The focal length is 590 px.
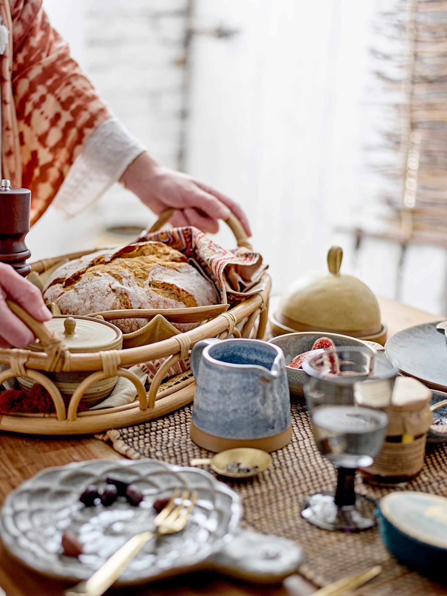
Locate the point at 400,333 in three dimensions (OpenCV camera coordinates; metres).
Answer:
(0.34, 0.07, 1.14)

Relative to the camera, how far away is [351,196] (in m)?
3.08

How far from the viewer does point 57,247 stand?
125 inches

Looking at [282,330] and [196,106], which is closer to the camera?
[282,330]

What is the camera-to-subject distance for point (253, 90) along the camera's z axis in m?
3.32

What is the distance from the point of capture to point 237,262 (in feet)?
3.67

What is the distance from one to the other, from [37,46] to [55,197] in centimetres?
39

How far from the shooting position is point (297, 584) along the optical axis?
569mm

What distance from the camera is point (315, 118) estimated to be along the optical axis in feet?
10.1

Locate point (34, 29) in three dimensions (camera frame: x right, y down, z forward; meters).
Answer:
(-0.45, -0.63, 1.39)

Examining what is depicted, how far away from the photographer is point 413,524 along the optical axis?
23.0 inches

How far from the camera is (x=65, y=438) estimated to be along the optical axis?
32.1 inches

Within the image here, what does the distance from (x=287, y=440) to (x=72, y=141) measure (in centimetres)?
98

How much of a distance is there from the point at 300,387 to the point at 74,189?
3.05ft

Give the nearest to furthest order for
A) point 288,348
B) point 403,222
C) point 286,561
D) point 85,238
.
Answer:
point 286,561
point 288,348
point 403,222
point 85,238

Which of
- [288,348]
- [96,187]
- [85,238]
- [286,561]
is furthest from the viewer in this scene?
[85,238]

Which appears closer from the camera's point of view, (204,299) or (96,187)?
(204,299)

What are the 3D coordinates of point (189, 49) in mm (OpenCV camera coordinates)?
(-209, -1523, 3598)

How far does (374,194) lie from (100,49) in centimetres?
170

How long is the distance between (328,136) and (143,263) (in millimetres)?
2196

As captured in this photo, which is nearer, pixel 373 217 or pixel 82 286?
pixel 82 286

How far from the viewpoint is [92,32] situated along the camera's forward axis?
3184mm

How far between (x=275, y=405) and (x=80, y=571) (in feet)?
1.06
